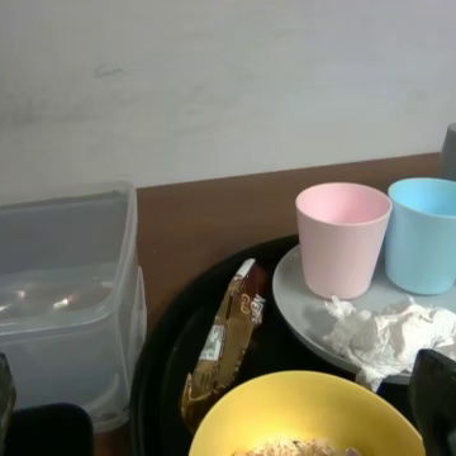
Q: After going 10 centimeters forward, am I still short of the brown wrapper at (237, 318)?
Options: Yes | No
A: Yes
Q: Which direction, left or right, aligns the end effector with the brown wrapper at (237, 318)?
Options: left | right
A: right
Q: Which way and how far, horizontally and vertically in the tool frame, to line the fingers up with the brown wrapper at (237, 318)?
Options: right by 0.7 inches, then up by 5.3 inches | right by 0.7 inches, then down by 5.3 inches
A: right by 0.7 inches, then down by 5.3 inches
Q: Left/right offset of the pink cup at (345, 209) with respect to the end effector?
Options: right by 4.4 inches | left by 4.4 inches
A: right by 4.4 inches
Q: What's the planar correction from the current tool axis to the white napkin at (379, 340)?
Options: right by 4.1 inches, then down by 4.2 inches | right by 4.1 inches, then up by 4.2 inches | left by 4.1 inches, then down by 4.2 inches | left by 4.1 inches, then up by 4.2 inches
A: right by 4.1 inches, then down by 4.2 inches
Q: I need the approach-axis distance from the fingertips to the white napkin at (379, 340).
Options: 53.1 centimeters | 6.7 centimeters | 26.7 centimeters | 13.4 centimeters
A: 13.4 centimeters
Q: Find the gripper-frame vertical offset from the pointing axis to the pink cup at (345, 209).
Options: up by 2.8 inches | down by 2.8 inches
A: down by 2.8 inches
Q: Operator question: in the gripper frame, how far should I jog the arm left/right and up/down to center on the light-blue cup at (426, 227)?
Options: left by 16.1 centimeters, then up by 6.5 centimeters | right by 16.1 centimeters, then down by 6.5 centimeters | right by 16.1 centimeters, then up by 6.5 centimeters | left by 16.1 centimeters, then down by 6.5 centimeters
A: right by 16.1 centimeters, then down by 6.5 centimeters
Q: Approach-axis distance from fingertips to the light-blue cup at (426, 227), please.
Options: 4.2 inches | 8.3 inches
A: 8.3 inches
